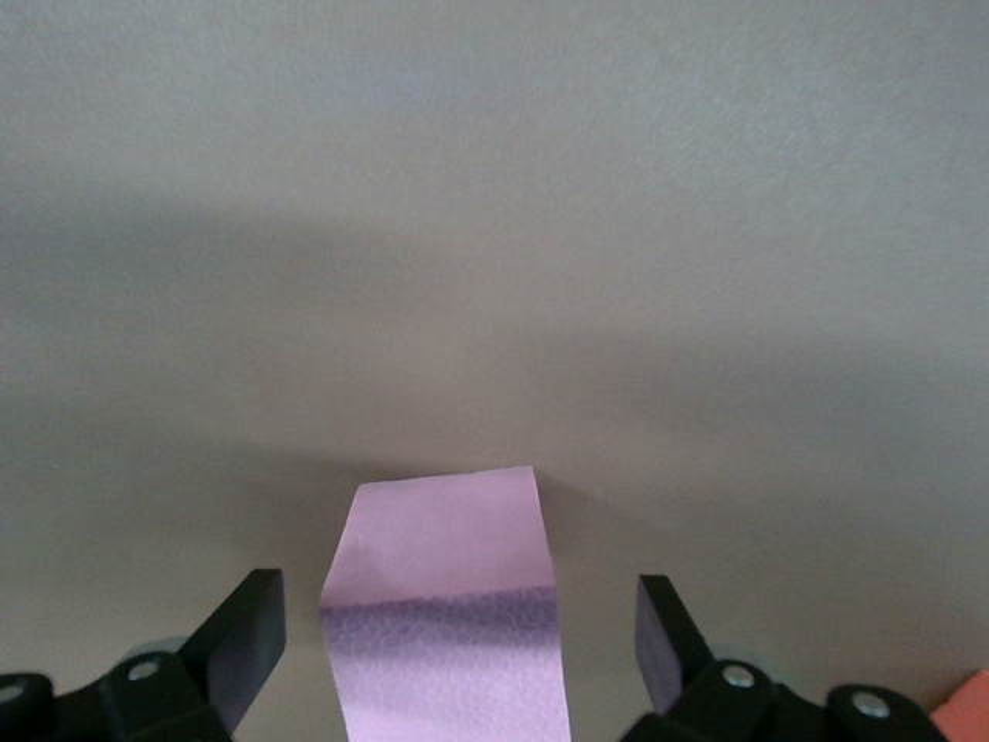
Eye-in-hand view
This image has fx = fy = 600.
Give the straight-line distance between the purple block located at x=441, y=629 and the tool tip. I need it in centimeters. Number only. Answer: 2.5
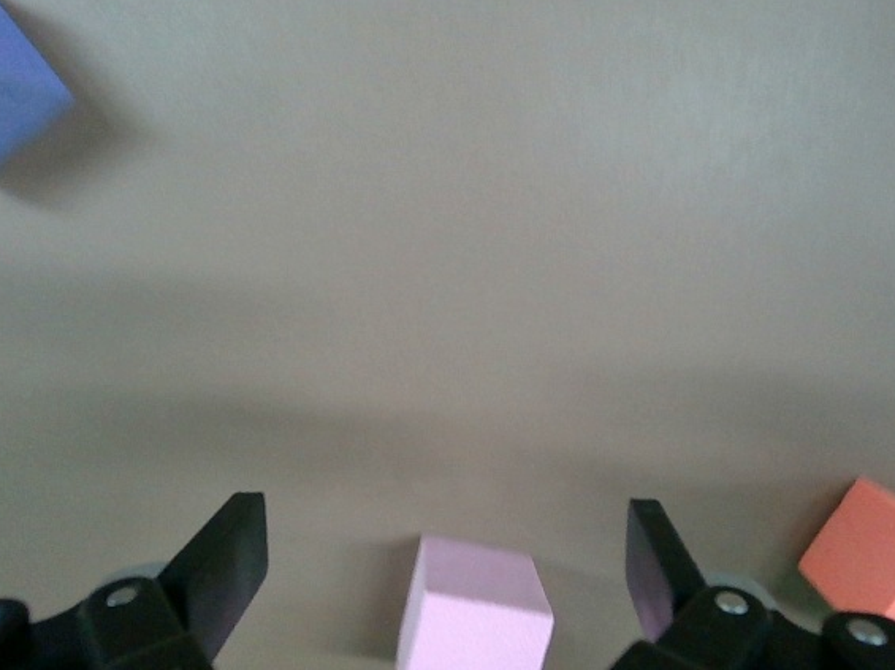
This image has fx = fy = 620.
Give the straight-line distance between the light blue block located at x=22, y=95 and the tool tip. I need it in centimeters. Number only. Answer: 24.4
